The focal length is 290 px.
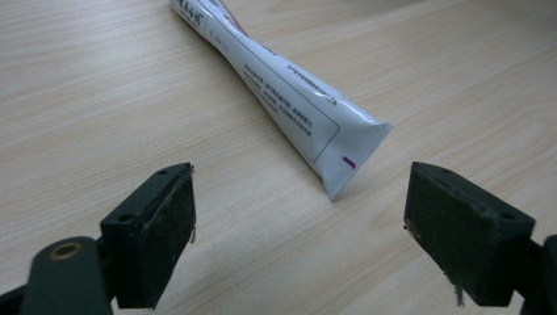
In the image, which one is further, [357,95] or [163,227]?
[357,95]

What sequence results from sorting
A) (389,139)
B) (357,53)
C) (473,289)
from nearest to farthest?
1. (473,289)
2. (389,139)
3. (357,53)

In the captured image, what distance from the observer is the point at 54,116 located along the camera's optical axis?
15.4 centimetres

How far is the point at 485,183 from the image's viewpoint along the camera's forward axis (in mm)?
162

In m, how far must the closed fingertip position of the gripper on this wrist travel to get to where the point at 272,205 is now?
0.035

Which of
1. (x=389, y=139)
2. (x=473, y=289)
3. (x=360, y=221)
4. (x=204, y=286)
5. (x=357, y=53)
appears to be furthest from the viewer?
(x=357, y=53)

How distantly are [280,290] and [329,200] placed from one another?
0.163 ft

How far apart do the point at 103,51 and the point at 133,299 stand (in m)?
0.174

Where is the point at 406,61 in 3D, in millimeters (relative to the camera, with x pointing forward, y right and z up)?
(213, 96, 73)

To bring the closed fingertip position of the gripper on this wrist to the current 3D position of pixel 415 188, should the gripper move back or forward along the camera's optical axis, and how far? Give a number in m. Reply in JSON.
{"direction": "back", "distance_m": 0.025}

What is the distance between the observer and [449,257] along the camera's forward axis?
2.96 inches

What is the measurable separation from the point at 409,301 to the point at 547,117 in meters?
0.173

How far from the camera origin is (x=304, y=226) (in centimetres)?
13.8

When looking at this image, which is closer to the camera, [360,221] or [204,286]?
[204,286]

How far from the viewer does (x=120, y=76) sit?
174mm

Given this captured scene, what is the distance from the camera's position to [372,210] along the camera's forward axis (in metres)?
0.145

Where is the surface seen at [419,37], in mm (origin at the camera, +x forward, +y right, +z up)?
(231, 115, 98)

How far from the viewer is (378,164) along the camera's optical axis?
0.529 feet

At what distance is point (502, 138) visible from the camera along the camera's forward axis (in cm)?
18.2

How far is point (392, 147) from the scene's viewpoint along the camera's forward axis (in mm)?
168

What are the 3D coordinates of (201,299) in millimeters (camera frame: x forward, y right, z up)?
(116, -32, -58)

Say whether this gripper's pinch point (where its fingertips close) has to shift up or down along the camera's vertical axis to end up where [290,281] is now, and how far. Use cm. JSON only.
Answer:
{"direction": "down", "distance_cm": 4.6}

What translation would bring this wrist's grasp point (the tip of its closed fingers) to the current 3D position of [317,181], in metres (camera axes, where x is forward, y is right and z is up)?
(0.038, 0.011, -0.005)

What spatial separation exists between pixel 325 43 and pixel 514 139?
0.466 feet

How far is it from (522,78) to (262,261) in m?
0.240

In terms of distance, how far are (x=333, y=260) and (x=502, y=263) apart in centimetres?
7.6
